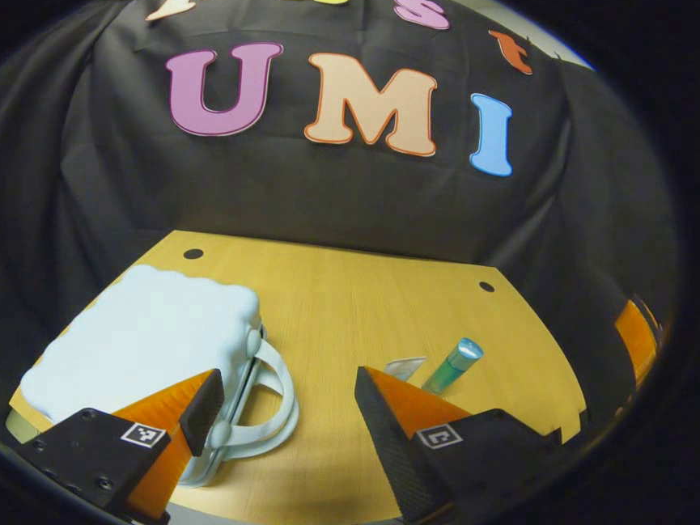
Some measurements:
Out of the small teal bottle @ (451, 365) and the wooden table @ (341, 308), which one is the farther away?
Answer:
the wooden table
Tell me which of point (342, 433) and the pale blue suitcase @ (144, 339) is more distant from the lens.
Answer:
Point (342, 433) sits farther back.
Which object has the greater depth, point (432, 404) or the little tube @ (405, 366)?
Answer:
I think the little tube @ (405, 366).
Find the depth of point (447, 413). [mm]
Answer:
About 91 millimetres.
Between the wooden table @ (341, 308) and the little tube @ (405, 366), how far is it in mm?
Answer:
Straight line: 275 millimetres.
Guess how far point (480, 129) is from the lens. [mm]
Answer:
Around 560 millimetres.
Estimate the distance from the camera to point (213, 257). [mm]
Answer:
Point (213, 257) sits about 588 millimetres away.
